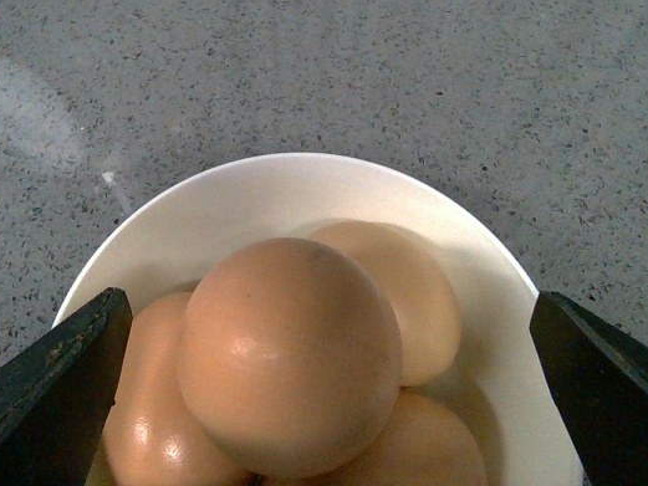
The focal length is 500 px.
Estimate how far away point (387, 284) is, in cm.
12.2
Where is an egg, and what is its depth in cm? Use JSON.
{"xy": [290, 354], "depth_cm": 7.9}
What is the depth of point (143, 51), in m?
0.241
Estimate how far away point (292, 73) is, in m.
0.229
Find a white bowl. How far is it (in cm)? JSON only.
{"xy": [246, 200], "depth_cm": 14.2}
